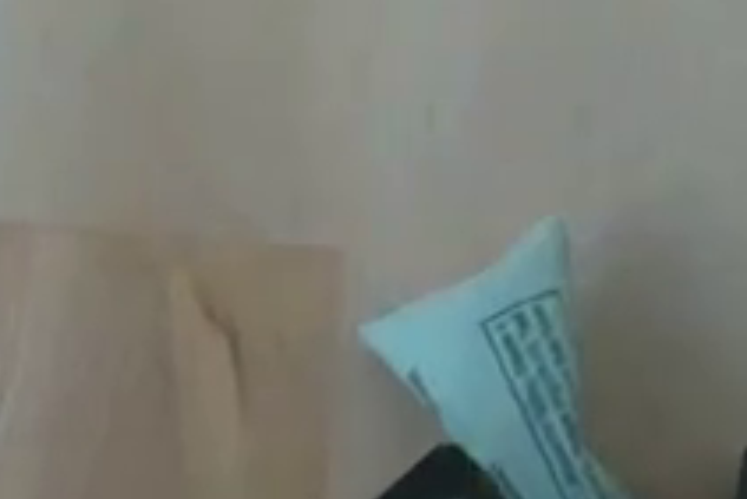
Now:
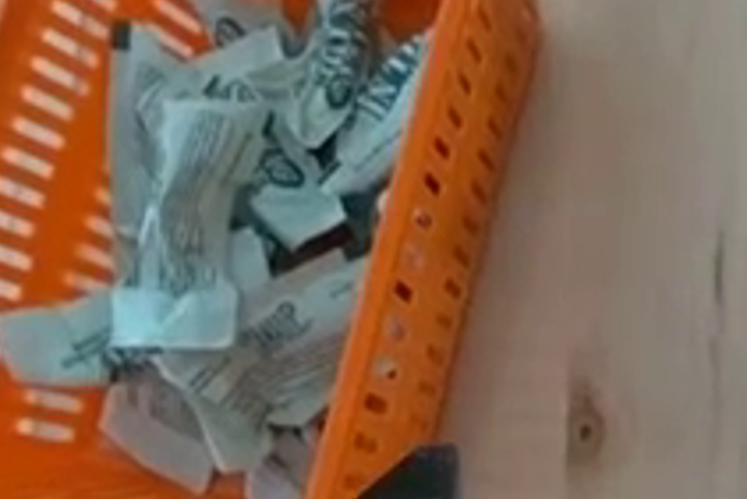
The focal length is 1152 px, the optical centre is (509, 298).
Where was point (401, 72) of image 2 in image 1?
out of view
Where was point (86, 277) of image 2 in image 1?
out of view
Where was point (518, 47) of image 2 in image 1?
out of view
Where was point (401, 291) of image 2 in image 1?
out of view
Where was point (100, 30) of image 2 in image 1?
out of view
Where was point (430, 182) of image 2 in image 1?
out of view
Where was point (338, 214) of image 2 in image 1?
out of view
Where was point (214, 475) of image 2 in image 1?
out of view
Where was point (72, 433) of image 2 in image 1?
out of view
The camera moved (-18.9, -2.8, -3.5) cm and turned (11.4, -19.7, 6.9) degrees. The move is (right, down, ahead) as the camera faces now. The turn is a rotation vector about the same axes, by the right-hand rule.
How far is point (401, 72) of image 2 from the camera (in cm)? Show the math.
Same point in image 1: out of view, so can't triangulate
Estimated depth ~ 23.7 cm
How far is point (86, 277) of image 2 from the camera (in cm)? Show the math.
Same point in image 1: out of view, so can't triangulate
Estimated depth ~ 26.7 cm
